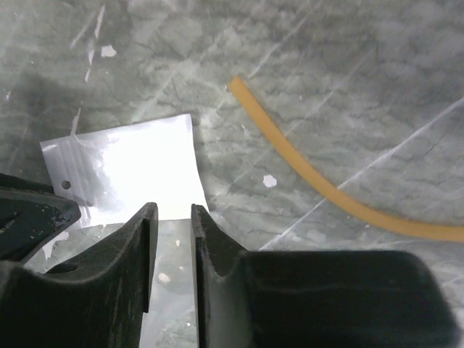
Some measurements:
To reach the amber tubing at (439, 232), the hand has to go right.
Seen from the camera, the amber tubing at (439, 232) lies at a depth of 15.3 centimeters.
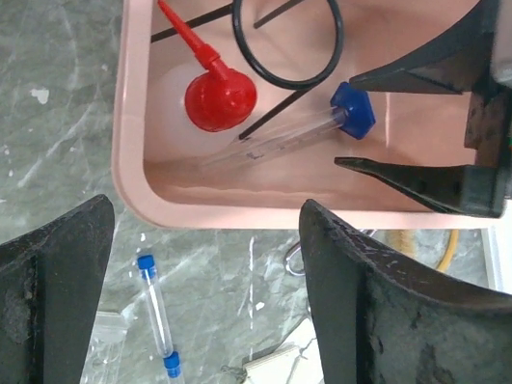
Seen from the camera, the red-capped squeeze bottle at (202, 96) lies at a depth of 22.1 centimeters.
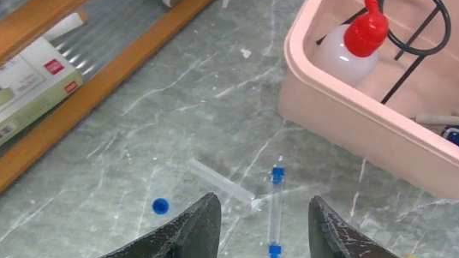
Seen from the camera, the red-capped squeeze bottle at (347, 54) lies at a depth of 34.8 centimeters.
